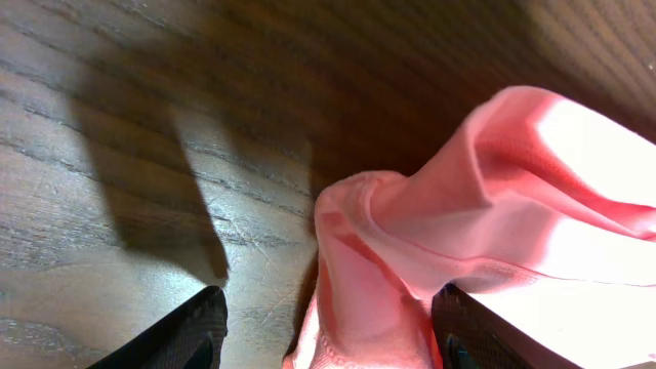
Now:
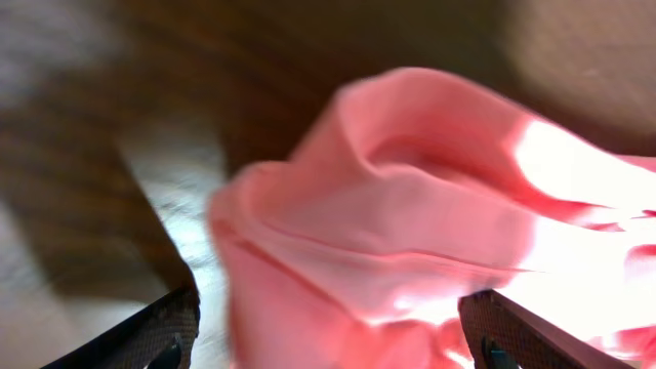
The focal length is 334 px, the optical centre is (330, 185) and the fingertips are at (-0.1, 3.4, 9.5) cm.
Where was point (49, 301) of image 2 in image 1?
[119, 260]
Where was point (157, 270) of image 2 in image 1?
[203, 242]
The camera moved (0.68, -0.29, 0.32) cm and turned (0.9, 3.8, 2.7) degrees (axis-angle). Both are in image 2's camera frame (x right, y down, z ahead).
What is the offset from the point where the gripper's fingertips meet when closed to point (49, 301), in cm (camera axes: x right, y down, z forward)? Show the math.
In image 1: (119, 260)
Lens distortion: small
Corrected for the turn = (119, 260) rotated by (-0.9, -3.8, -2.7) degrees = (90, 280)
Disparity in x = 90 - 49 = 41 px
Pixels from centre = 90 - 330 = -240 px
Depth = (focal length * move right - pixels from centre * move ahead) / disparity = (334 * 0.68 - (-240) * 0.32) / 41 = (227.12 - (-76.8)) / 41 = 303.92 / 41 = 7.4 cm
Right of the camera = (x - centre x) * depth / focal length = (49 - 330) * 7.4 / 334 = -6.2 cm
Down from the camera = (y - centre y) * depth / focal length = (301 - 185) * 7.4 / 334 = 2.6 cm
From the fingertips = (right, down, depth) - fingertips = (-6.2, 2.6, 7.4) - (-0.1, 3.4, 9.5) = (-6.1, -0.8, -2.1) cm
Between the fingers? no
